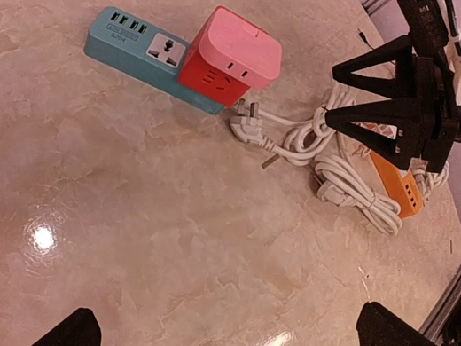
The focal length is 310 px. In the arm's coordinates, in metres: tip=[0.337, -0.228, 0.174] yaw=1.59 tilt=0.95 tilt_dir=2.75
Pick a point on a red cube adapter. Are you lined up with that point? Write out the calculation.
Red cube adapter: pixel (233, 57)
Going straight down, the gripper lands at: (128, 304)
Error right in the picture ≈ 0.038 m
Error up in the picture ≈ 0.168 m
Picture right, in the arm's axes = (cos(yaw), sin(yaw)) = (cos(1.59), sin(1.59)) = (-0.019, 1.000)
Picture up, in the arm's axes = (-sin(yaw), cos(yaw)) = (-1.000, -0.019)
Move = error right × picture right + error up × picture up = 0.038 × (-0.019, 1.000) + 0.168 × (-1.000, -0.019) = (-0.169, 0.035) m
Target = tip + move = (0.337, -0.228) + (-0.169, 0.035) = (0.168, -0.193) m
Distance to move = √((-0.169)² + 0.035²) = 0.173 m
Lined up (within 0.02 m)? 0.173 ≥ 0.02, so no
